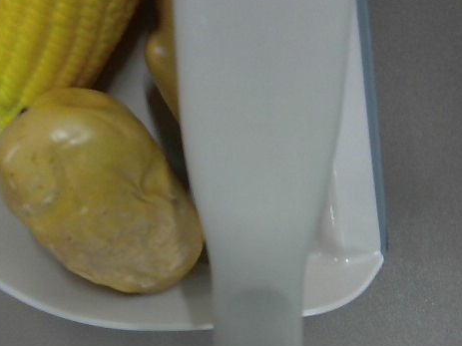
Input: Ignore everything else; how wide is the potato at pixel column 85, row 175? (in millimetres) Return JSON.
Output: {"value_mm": 53}
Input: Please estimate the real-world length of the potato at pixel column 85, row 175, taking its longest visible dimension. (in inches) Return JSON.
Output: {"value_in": 3.2}
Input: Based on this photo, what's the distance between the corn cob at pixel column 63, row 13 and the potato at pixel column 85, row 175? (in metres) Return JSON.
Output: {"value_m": 0.054}
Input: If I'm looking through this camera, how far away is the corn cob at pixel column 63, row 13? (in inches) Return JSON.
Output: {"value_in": 5.9}
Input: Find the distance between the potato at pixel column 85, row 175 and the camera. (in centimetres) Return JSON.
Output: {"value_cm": 15.0}
